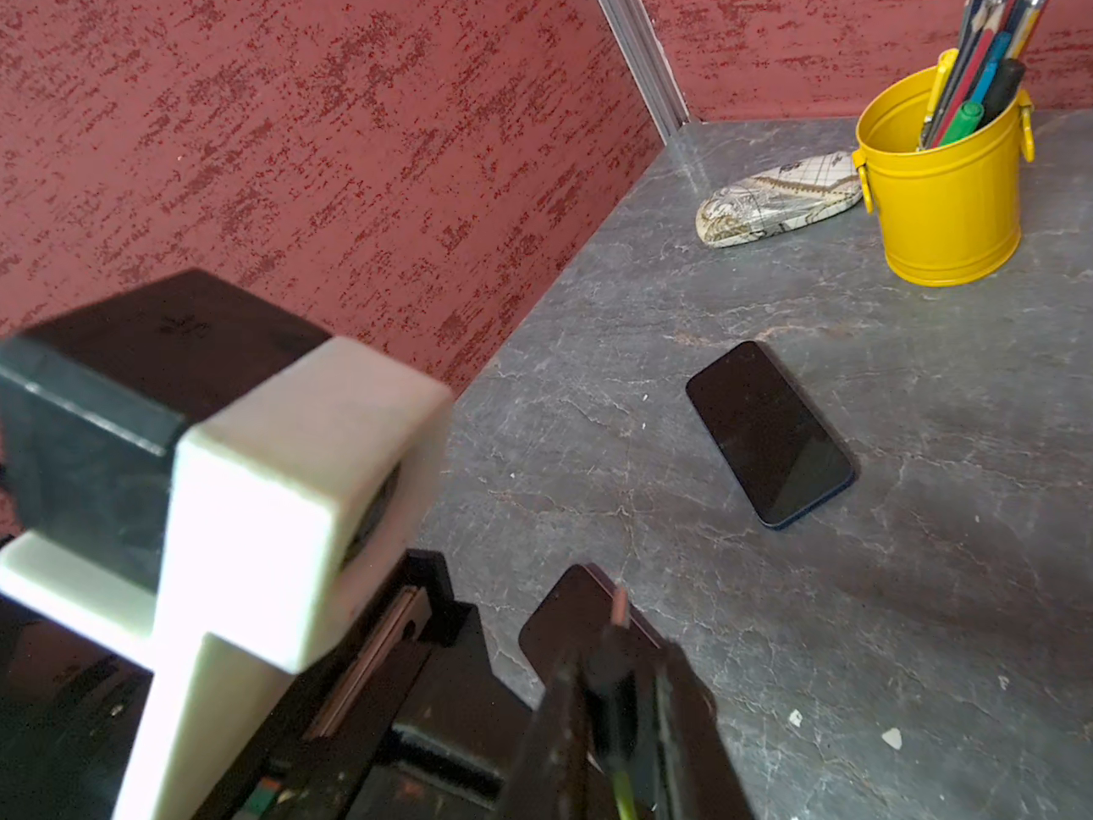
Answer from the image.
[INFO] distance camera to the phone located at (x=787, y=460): 39.9 cm
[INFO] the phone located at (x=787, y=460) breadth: 7.0 cm
